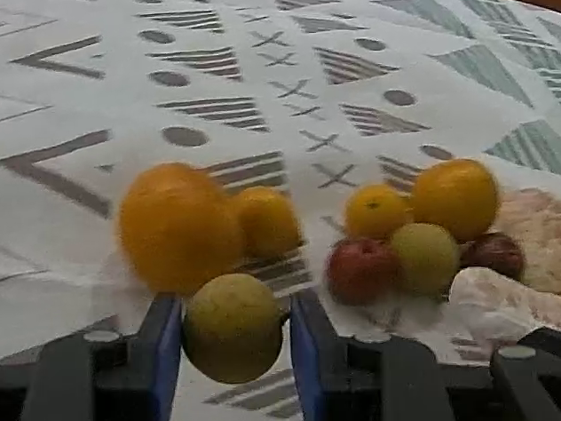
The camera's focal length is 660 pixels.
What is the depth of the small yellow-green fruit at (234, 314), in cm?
14.3
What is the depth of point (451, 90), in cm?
36.4
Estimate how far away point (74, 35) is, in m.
0.33
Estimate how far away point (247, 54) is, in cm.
34.6
